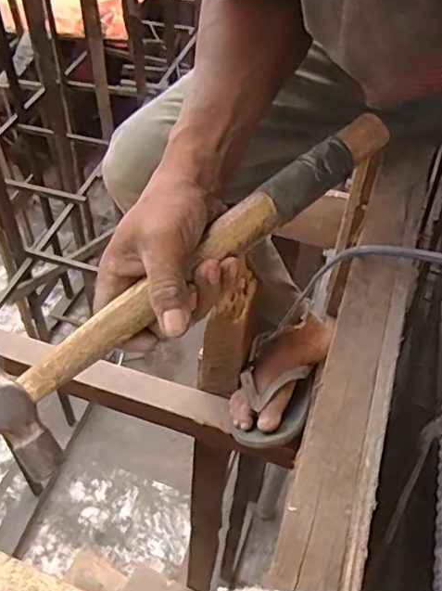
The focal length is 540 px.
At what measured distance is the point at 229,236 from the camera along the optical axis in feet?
1.216

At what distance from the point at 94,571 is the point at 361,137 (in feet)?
5.472

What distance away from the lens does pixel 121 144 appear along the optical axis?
564mm

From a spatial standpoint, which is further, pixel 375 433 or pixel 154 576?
pixel 154 576

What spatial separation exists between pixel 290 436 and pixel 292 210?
427 millimetres

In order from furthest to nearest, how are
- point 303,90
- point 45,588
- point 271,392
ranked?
point 271,392, point 303,90, point 45,588

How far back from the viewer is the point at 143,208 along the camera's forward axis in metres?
0.356

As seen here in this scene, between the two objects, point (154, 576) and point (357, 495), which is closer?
point (357, 495)

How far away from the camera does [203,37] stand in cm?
41.7

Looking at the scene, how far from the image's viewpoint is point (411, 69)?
295mm

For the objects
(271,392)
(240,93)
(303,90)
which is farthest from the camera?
(271,392)

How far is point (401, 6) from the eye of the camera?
252mm

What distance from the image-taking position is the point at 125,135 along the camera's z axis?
0.567m

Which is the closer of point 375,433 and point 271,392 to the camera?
point 375,433

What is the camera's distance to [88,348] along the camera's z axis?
0.354 meters

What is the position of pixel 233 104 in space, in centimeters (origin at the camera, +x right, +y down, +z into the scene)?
(0.8, -14.1, 40.1)

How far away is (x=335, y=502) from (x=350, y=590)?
0.046m

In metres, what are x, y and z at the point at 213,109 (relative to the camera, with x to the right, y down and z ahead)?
(-0.006, -0.135, 0.394)

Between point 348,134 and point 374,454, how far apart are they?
0.216 meters

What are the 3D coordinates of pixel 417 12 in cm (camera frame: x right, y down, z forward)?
(8.5, -12.4, 24.7)

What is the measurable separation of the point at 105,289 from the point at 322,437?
172 mm

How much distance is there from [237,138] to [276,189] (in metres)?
0.058

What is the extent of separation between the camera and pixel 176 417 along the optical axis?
81.3cm
